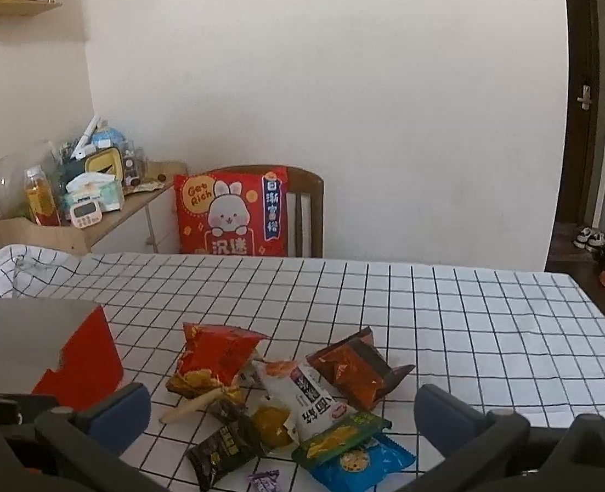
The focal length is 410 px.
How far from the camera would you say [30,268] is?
2.393 feet

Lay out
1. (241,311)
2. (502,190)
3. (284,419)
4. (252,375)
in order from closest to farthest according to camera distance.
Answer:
(284,419) → (252,375) → (241,311) → (502,190)

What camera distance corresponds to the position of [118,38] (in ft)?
3.883

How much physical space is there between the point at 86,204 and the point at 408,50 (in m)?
0.998

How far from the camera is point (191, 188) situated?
123.8cm

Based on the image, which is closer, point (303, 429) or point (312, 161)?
point (303, 429)

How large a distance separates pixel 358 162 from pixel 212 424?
1.022 m

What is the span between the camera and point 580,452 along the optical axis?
2.54 inches

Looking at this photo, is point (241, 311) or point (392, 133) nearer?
point (241, 311)

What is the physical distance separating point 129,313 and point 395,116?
95.9 cm

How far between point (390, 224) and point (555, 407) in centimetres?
99.2

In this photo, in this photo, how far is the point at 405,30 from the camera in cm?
107.8

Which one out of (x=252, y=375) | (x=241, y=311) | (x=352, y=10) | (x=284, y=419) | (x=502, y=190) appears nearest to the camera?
(x=284, y=419)

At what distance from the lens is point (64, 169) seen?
1011 millimetres

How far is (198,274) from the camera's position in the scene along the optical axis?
71.0 cm

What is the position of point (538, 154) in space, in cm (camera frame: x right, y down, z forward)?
(77.3, -31.8, 115.8)

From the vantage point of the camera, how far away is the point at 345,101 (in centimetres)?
120.1

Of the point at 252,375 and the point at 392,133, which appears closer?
the point at 252,375

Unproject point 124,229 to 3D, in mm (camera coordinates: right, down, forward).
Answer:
(-455, -49, 981)

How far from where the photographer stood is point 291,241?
4.389 feet

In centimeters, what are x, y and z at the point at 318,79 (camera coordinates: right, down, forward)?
(5.2, -51.2, 118.4)

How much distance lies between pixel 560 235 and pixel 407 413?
9.149 ft

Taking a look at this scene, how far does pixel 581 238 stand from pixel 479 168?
1848 millimetres
